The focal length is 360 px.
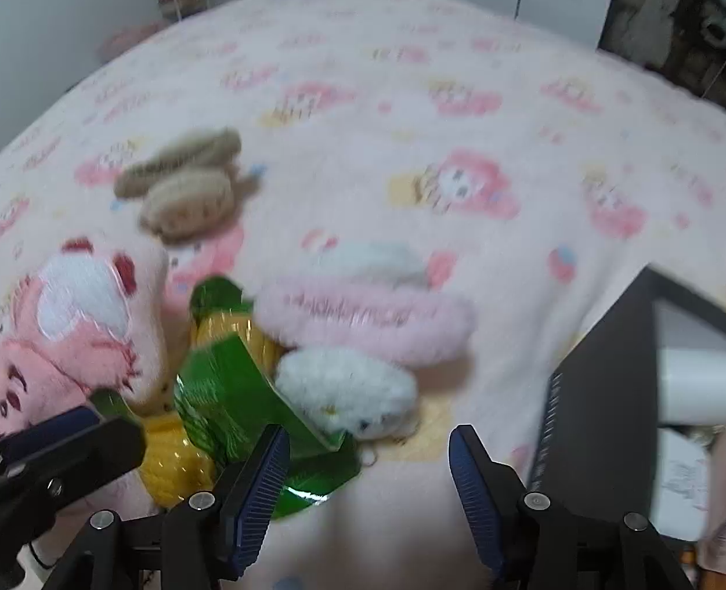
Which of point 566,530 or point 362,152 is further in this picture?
point 362,152

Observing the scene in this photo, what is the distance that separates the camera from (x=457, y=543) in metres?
0.14

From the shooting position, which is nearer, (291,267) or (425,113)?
(291,267)

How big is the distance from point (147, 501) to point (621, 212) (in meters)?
0.42

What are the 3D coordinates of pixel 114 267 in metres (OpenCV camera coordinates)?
(-0.131, -0.019, 0.157)

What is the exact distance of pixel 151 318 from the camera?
163 mm

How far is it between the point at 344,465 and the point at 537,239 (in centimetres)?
19.8

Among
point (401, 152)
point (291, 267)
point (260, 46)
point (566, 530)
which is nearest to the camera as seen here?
point (566, 530)

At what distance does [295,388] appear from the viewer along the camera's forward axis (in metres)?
0.15

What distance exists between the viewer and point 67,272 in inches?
6.02

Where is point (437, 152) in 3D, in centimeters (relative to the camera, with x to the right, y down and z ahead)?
(6.2, -12.3, 28.4)

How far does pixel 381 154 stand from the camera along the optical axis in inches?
11.13

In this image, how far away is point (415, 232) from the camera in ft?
0.79

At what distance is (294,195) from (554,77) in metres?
0.40

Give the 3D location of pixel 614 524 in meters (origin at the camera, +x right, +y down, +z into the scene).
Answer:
(0.065, 0.056, 0.060)

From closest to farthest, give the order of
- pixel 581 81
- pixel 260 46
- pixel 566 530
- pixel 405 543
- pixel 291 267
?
pixel 566 530
pixel 405 543
pixel 291 267
pixel 581 81
pixel 260 46

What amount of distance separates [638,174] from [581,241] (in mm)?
170

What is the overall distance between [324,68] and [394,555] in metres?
0.47

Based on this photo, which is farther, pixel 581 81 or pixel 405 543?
pixel 581 81

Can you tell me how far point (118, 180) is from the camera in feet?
0.74

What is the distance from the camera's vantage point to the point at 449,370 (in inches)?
7.51

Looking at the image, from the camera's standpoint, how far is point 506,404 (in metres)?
0.18

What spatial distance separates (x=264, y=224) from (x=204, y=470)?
0.573 ft
